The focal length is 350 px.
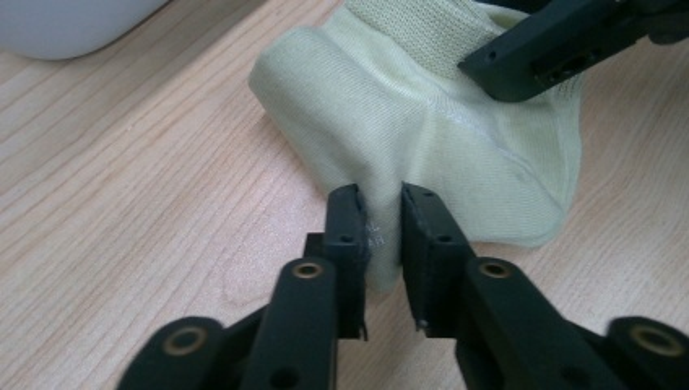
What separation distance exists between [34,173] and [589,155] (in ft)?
0.64

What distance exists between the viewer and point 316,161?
9.7 centimetres

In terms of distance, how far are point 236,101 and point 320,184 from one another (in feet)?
0.15

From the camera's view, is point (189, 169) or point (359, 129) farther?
point (189, 169)

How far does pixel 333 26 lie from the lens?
97 mm

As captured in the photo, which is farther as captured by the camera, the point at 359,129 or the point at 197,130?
the point at 197,130

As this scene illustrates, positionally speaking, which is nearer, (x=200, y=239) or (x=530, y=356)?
(x=530, y=356)

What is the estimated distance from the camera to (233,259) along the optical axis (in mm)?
112

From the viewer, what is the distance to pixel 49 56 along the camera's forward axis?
11.8cm

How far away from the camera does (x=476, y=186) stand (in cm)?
9.7

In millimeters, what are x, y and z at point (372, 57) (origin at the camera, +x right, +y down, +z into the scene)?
(8, -38, 96)

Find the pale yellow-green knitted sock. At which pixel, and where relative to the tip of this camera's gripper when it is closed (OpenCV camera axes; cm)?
(423, 122), offset (1.2, -2.7, -1.6)

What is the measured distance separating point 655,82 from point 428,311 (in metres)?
0.14

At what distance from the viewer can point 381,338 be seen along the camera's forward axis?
0.11 meters

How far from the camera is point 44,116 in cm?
12.1

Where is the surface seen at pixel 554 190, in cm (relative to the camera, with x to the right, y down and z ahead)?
(6.2, -0.1, 10.3)

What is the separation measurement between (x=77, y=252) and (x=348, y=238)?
0.09m

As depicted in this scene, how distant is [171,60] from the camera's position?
0.424 feet
